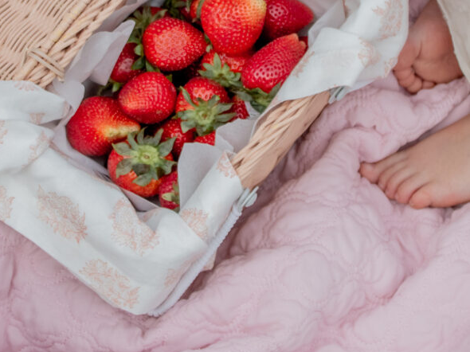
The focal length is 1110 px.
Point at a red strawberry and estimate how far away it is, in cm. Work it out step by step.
Pixel: (271, 68)
Edges: (252, 99), (296, 35)
Span in the image = √((296 − 252)² + (99 − 35)²) = 78 px
Actual span ≈ 4.6 cm
Depth = focal length × actual span ÷ span in the image = 1110 × 4.6 ÷ 78 = 65.5 cm
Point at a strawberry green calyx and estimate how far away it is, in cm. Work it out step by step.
Pixel: (144, 157)
Edges: (121, 160), (169, 153)
Span in the image = √((169 − 121)² + (160 − 153)²) = 49 px
Actual span ≈ 2.8 cm
Depth = focal length × actual span ÷ span in the image = 1110 × 2.8 ÷ 49 = 63.4 cm
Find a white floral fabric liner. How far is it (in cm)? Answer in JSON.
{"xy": [213, 195], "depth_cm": 59.6}
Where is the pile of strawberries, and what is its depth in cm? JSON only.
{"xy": [191, 70], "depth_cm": 69.7}
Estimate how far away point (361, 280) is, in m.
0.663
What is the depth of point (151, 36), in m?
0.664
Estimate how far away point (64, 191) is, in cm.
60.3
